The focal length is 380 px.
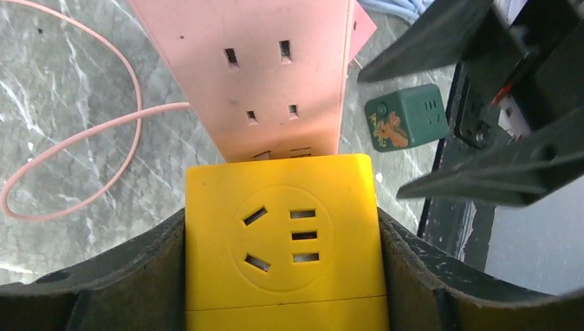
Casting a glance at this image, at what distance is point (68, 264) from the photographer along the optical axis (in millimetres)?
265

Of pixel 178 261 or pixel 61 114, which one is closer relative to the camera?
pixel 178 261

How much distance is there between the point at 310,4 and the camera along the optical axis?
0.233ft

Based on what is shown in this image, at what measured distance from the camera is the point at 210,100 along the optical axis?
0.095 meters

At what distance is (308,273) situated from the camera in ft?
0.351

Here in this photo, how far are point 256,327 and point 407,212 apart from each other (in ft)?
1.120

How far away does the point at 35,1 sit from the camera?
0.268 meters

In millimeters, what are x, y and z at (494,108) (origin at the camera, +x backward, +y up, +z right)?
(-486, 76, 270)

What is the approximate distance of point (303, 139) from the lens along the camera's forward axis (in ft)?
0.393

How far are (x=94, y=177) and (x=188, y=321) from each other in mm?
207

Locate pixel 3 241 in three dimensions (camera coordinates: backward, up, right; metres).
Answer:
(-0.249, -0.050, -0.189)

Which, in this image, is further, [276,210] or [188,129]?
[188,129]

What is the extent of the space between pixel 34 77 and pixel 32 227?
103mm

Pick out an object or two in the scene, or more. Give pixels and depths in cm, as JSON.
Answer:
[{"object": "pink power strip", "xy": [261, 54], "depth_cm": 8.2}, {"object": "yellow cube adapter", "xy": [287, 256], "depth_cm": 10.8}]

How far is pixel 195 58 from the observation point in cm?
8.1

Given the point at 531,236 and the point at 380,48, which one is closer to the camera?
the point at 380,48

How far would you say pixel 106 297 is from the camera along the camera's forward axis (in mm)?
72

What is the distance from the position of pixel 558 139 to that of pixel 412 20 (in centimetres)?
31.1
